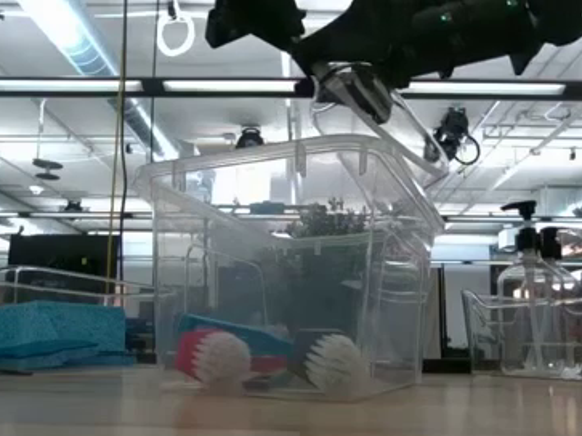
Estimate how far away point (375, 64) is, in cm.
49.5
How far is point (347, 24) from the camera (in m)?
0.441
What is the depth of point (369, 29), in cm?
42.4
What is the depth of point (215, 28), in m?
0.523
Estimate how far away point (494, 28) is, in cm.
45.4
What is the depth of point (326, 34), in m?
0.442
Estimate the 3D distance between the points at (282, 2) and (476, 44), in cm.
17.4
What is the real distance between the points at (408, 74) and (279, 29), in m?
0.126
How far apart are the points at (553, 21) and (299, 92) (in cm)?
23.3
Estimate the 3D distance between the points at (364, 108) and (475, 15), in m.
0.125
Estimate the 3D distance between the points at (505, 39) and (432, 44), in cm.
6.7
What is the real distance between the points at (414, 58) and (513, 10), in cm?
9.5
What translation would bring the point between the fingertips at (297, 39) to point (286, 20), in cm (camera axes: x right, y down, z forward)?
-1.0, -0.8, -1.9
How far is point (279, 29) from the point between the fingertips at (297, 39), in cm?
2.3
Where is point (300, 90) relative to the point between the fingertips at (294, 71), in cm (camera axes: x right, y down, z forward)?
0.6, 0.8, 2.5
